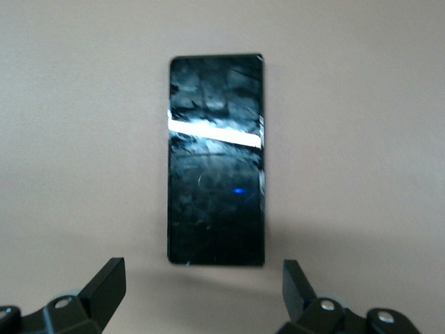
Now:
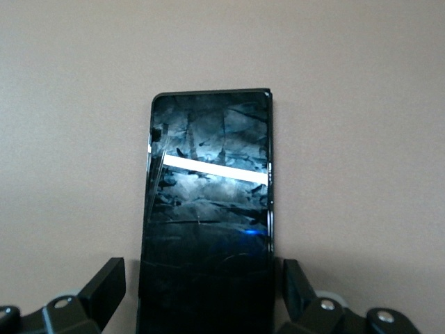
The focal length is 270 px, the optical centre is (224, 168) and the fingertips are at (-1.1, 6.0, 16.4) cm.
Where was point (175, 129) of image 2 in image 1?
[189, 85]
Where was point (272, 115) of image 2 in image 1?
[263, 78]
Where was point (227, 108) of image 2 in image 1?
[229, 68]
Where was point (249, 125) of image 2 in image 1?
[246, 84]
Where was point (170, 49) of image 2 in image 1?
[180, 17]
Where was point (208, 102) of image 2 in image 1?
[214, 64]
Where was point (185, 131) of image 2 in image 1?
[197, 87]
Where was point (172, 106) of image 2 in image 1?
[186, 67]
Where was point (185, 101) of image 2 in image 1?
[196, 63]
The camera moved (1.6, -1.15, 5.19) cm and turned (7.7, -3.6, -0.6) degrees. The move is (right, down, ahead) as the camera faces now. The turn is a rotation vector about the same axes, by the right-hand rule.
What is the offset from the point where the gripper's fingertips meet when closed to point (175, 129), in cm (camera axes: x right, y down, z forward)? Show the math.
Same point in image 1: (189, 85)
Lens distortion: small
Without the rotation = (189, 85) rotated by (-7.7, 3.6, 0.6) degrees = (208, 123)
Shift in x = 208 − 175 = 33 px
Pixels from centre = 208 − 224 = -16 px
Depth = (focal length × move right − pixels from centre × move ahead) ÷ shift = (270 × 1.6 − (-16) × 5.19) ÷ 33 = (432 − (-83.04)) ÷ 33 = 515.04 ÷ 33 = 15.6 cm
Right of the camera = (x − centre x) × depth ÷ focal length = (175 − 224) × 15.6 ÷ 270 = -2.8 cm
Down from the camera = (y − centre y) × depth ÷ focal length = (129 − 168) × 15.6 ÷ 270 = -2.3 cm
Offset = (right, down, depth) − fingertips = (-2.8, -2.3, 15.6) − (-1.1, 6.0, 16.4) = (-1.7, -8.3, -0.8) cm
Between the fingers? no
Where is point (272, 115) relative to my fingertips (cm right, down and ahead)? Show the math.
Same point in image 1: (263, 78)
Lens distortion: small
Without the rotation = (263, 78) rotated by (-7.7, 3.6, 0.6) degrees = (280, 117)
Shift in x = 280 − 272 = 8 px, too small to triangulate
Depth ≈ 15.3 cm
Right of the camera = (x − centre x) × depth ÷ focal length = (272 − 224) × 15.3 ÷ 270 = 2.7 cm
Down from the camera = (y − centre y) × depth ÷ focal length = (115 − 168) × 15.3 ÷ 270 = -3.0 cm
Offset = (right, down, depth) − fingertips = (2.7, -3.0, 15.3) − (-1.1, 6.0, 16.4) = (3.8, -9.0, -1.1) cm
Between the fingers? no
